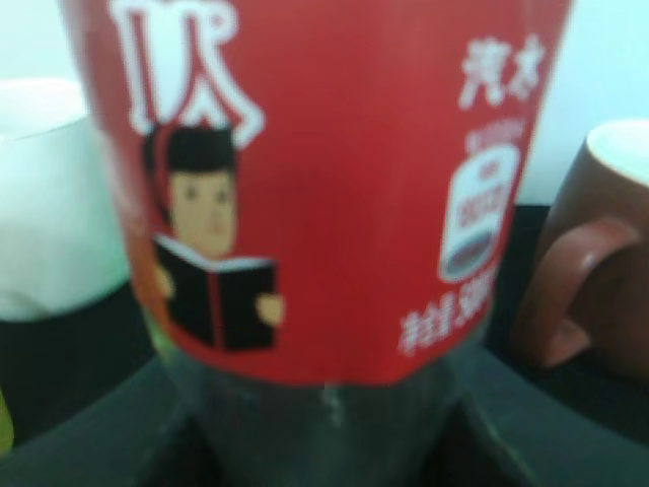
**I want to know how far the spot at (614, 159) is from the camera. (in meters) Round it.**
Around 0.21 meters.

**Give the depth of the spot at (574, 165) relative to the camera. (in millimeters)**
Around 207 millimeters.

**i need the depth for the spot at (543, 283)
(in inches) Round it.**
Around 7 inches.

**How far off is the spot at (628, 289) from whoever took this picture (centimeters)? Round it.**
Around 17 centimeters.

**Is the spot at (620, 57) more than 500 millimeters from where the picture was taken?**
No.

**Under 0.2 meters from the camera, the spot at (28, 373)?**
Yes.

